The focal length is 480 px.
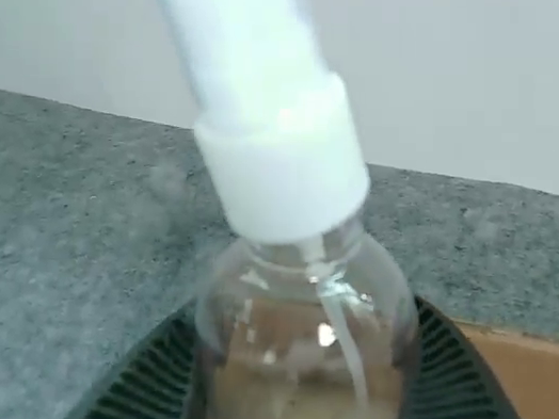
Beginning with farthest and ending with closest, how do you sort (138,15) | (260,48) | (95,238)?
(138,15), (95,238), (260,48)

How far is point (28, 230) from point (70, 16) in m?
0.126

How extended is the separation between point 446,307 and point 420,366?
0.340ft

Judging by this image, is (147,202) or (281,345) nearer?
(281,345)

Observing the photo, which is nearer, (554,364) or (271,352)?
(271,352)

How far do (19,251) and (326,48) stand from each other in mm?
171

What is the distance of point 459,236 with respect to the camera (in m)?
0.215

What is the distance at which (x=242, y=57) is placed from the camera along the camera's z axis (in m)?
0.067

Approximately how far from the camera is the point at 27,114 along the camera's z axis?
31.2cm

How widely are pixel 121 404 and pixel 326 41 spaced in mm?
188

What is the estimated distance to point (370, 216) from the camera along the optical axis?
22.7 centimetres

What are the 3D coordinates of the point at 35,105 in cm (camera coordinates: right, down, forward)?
(-15.9, -6.8, 32.1)

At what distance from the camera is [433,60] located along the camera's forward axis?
212mm

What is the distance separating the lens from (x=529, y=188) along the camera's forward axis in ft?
0.768

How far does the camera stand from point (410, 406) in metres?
0.084

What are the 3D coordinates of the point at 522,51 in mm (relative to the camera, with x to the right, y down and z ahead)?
(99, -65, 195)

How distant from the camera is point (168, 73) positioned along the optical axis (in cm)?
27.5
